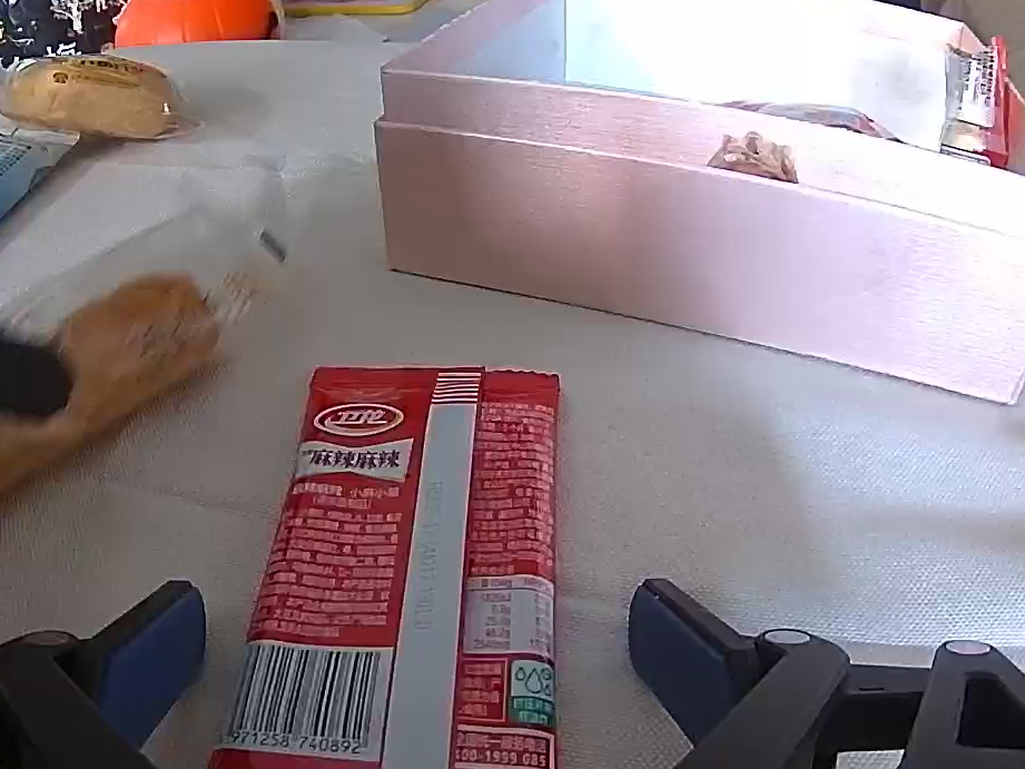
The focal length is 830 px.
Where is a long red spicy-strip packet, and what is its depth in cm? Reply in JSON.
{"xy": [400, 670], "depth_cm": 14.1}
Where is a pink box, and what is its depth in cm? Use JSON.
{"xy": [548, 138], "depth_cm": 21.0}
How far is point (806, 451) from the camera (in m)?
0.186
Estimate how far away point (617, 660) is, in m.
0.149
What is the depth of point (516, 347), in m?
0.225
